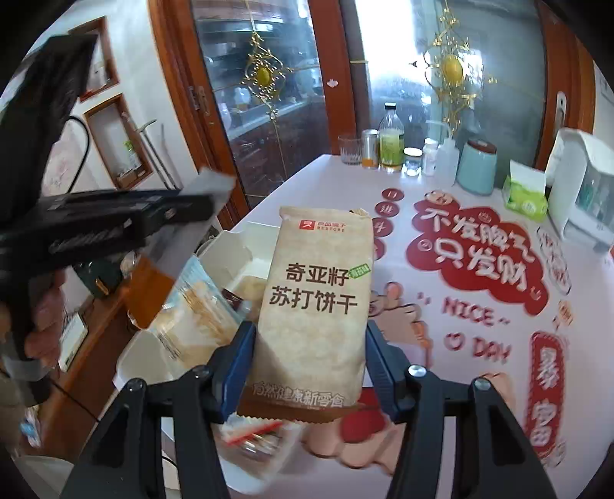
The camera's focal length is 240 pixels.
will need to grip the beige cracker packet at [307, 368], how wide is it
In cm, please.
A gripper closing on the beige cracker packet at [307, 368] needs an opening of about 5.3 cm.
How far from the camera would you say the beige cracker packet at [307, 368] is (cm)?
From the lens, the beige cracker packet at [307, 368] is about 10.4 cm away.
